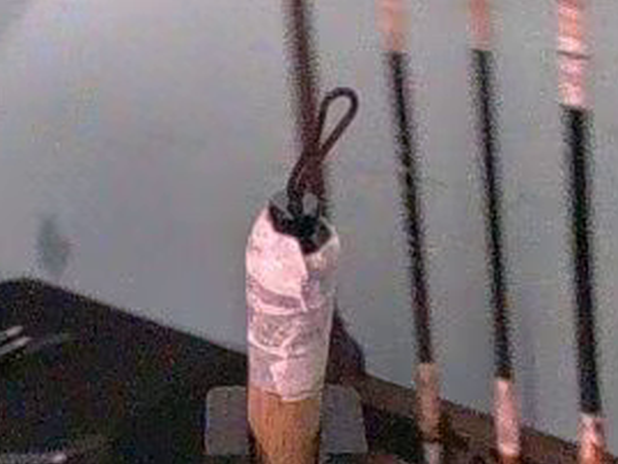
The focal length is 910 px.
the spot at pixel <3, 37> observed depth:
87.7cm
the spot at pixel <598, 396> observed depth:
40.4cm
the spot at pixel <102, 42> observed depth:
77.0cm
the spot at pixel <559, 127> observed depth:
51.9cm
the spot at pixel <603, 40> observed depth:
48.2cm
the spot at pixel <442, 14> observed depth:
53.9cm
